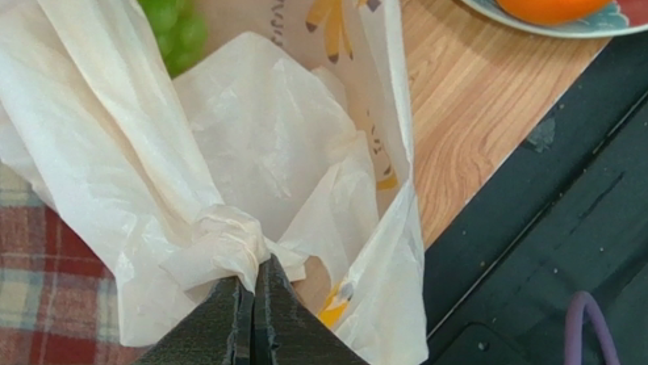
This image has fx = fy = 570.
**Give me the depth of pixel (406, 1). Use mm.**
397

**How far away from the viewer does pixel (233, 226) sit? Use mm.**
138

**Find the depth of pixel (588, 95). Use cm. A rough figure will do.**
38

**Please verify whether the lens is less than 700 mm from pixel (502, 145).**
Yes

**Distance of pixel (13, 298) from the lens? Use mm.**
385

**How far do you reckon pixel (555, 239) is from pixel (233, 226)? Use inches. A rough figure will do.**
11

